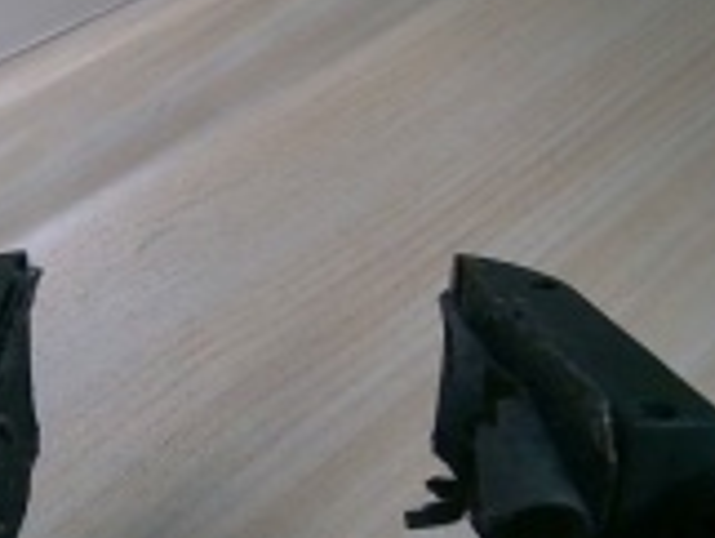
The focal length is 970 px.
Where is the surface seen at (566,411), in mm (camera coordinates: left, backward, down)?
(-16, -84, 12)

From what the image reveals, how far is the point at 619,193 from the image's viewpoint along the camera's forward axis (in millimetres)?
199

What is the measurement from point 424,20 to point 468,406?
127mm

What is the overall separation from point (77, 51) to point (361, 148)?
56mm

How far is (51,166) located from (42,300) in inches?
1.05

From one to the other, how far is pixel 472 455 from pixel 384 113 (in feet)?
0.348

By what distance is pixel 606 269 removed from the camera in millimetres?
187

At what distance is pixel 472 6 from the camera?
21.5 centimetres

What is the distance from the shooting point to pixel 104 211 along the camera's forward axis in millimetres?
159

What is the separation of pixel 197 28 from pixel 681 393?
0.434 ft

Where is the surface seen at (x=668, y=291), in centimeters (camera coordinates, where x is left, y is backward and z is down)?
(-5.4, -18.9, 0.4)

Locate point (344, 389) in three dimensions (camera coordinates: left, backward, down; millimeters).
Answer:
(3, -156, 19)

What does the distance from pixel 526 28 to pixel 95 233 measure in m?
0.108

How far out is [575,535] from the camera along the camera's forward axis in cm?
8.0

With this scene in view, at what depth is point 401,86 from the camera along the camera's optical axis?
0.196 m

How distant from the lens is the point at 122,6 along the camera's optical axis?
182mm

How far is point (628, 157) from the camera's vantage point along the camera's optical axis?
204 mm

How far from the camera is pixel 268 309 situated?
0.160m
